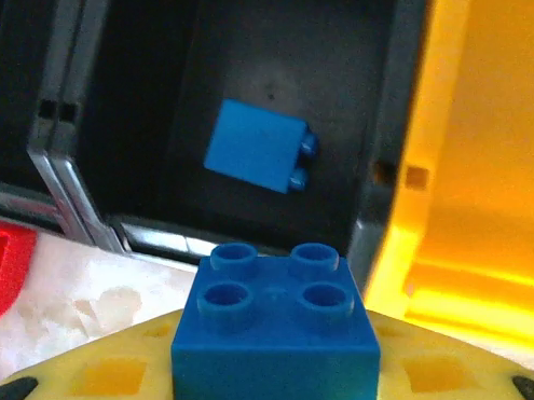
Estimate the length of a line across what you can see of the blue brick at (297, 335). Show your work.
Actual size ≈ 2.8 cm
Edge pixels: (176, 335), (373, 335)
Size in the image = 373 - 176 = 197 px
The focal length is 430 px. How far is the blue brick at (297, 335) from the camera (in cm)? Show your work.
Distance from the camera = focal length * actual size / size in the image = 430 * 2.8 / 197 = 6.1 cm
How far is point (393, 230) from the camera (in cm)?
13.0
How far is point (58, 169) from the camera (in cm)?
15.7
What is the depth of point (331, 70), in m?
0.21
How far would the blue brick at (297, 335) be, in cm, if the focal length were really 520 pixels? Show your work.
Distance from the camera = focal length * actual size / size in the image = 520 * 2.8 / 197 = 7.4 cm
